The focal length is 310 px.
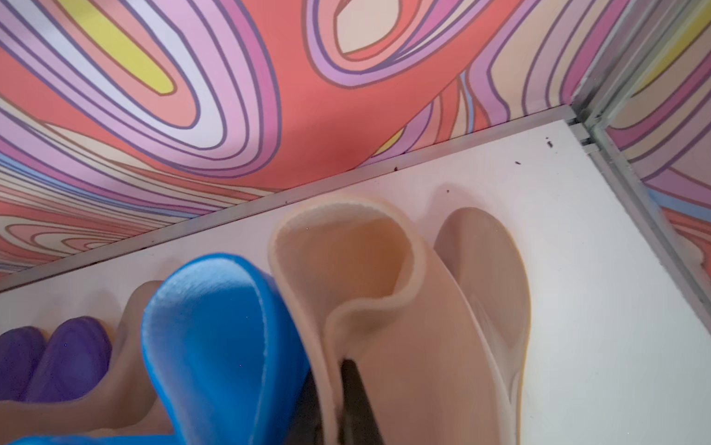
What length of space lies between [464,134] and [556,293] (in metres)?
0.207

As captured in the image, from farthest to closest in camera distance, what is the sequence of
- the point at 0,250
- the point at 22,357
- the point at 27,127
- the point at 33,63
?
the point at 0,250
the point at 22,357
the point at 27,127
the point at 33,63

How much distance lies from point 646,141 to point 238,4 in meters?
0.450

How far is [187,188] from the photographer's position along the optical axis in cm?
39.4

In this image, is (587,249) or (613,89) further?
(613,89)

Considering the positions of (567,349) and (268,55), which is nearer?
(268,55)

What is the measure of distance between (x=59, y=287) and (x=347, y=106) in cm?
47.7

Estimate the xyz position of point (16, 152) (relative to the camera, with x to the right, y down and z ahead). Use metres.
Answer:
(-0.351, -0.067, 0.293)

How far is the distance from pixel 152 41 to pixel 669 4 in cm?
44.7

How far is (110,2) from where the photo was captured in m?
0.206

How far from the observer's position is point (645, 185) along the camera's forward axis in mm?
390

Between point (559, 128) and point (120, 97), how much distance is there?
1.561 ft

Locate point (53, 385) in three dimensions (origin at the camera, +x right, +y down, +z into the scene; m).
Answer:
(-0.330, 0.164, 0.327)

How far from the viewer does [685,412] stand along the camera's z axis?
283 mm

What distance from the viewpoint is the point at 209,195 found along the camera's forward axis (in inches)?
16.34

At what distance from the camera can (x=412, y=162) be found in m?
0.415

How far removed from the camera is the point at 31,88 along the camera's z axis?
244 millimetres

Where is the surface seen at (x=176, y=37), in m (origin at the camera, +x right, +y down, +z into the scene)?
(-0.147, -0.142, 0.237)

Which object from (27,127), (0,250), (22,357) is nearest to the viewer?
(27,127)

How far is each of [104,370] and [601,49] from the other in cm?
64.3

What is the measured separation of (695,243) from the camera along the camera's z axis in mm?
352

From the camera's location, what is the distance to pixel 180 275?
0.101m

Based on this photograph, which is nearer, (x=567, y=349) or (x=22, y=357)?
(x=567, y=349)
